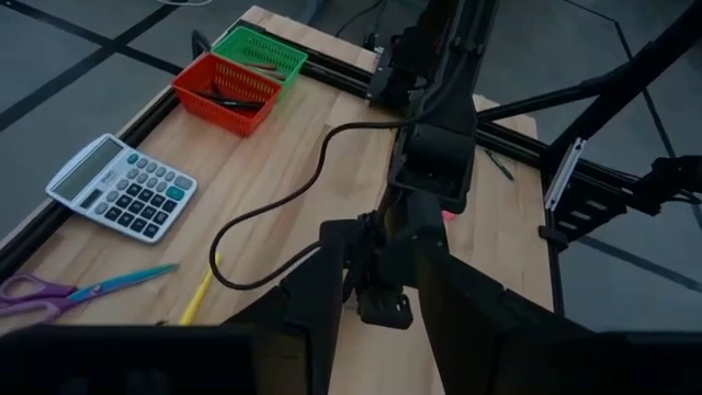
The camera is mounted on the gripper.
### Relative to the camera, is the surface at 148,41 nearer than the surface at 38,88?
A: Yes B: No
B

